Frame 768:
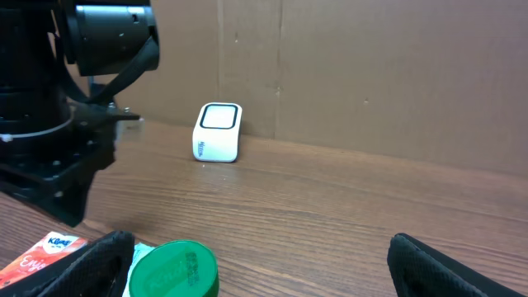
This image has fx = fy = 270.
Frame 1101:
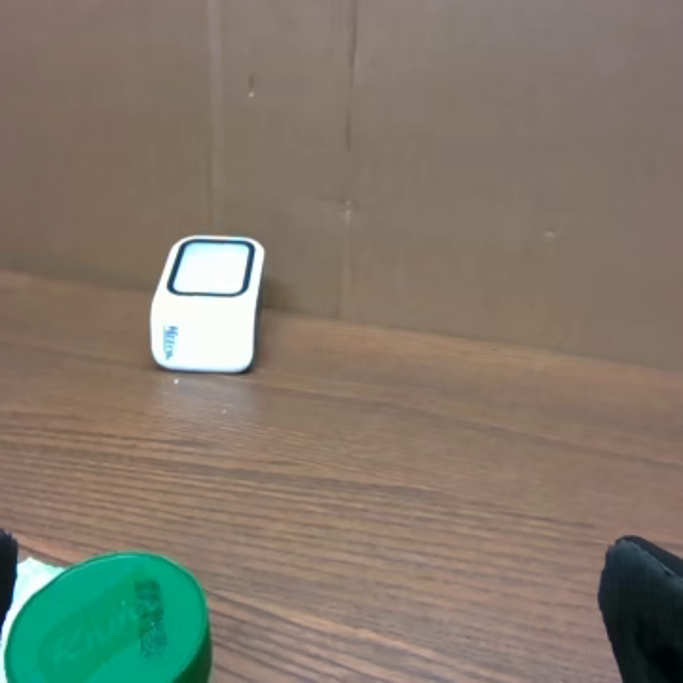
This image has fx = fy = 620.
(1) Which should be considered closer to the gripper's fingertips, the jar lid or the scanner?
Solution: jar lid
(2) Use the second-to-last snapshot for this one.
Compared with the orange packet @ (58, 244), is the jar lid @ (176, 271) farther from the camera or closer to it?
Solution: closer
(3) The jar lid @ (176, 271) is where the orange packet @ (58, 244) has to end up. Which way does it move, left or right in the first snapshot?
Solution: right
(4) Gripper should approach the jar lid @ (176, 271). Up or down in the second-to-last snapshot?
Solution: down
